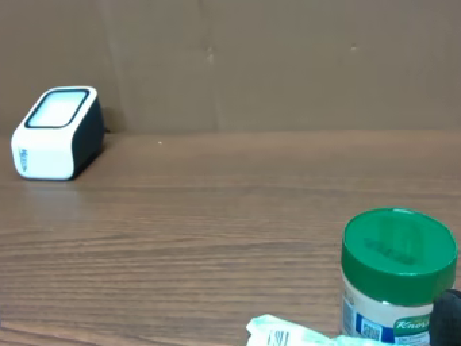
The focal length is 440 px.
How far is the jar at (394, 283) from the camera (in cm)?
27.0
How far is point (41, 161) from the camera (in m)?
0.560
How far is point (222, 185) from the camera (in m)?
0.511
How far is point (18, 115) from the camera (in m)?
0.733
